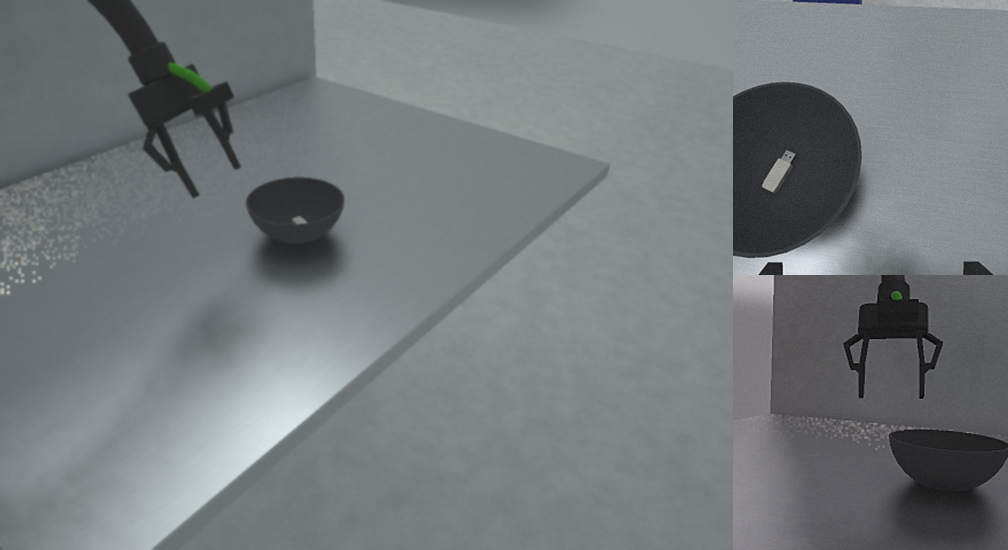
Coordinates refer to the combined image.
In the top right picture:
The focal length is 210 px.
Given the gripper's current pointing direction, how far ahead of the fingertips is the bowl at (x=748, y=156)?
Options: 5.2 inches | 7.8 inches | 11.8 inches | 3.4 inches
5.2 inches

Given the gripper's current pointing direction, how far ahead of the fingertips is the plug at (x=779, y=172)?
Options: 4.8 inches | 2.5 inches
4.8 inches

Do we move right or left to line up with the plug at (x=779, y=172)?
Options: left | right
left

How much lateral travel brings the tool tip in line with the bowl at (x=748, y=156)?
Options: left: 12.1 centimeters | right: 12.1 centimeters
left: 12.1 centimeters

